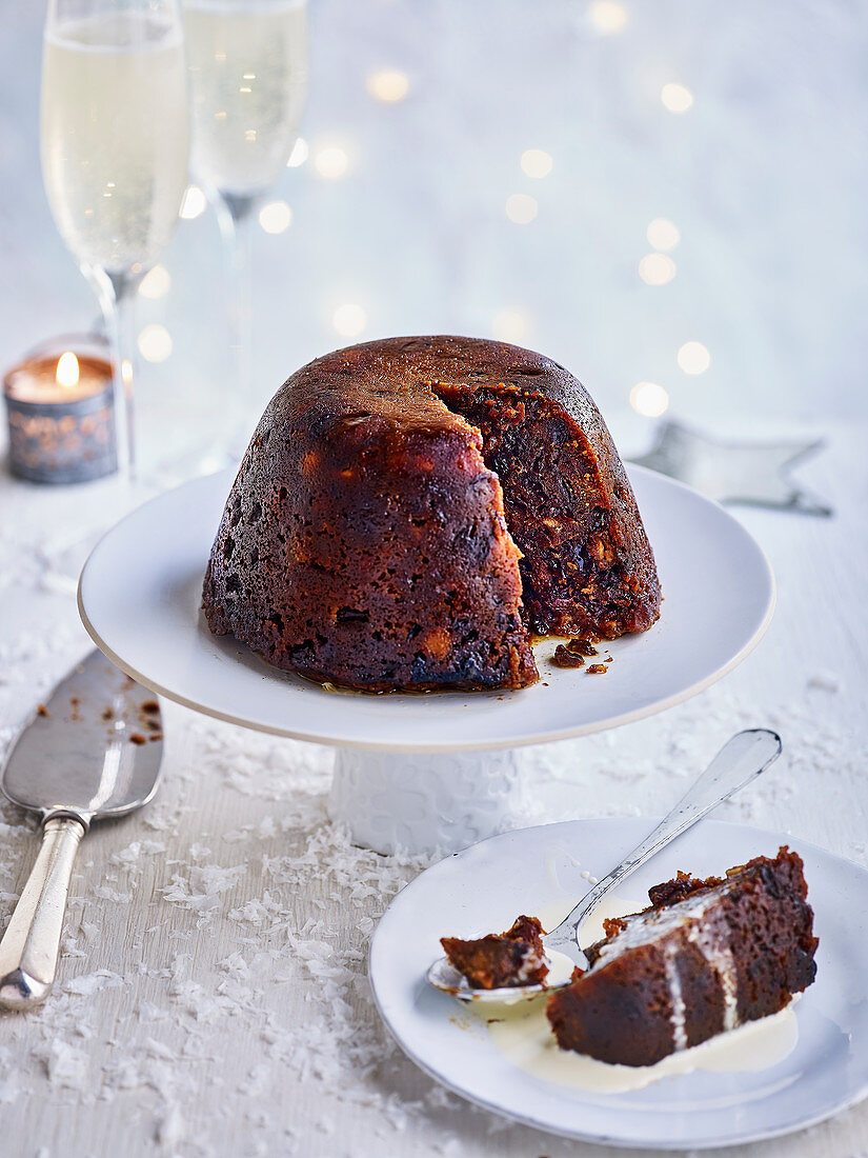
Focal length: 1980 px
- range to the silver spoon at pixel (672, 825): 65.6 centimetres.
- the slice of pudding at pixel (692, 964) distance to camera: 57.9 centimetres.
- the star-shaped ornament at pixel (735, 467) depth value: 99.9 centimetres.
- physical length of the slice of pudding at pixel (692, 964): 8.4 centimetres.
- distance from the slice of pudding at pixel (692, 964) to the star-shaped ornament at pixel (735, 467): 45.8 centimetres.
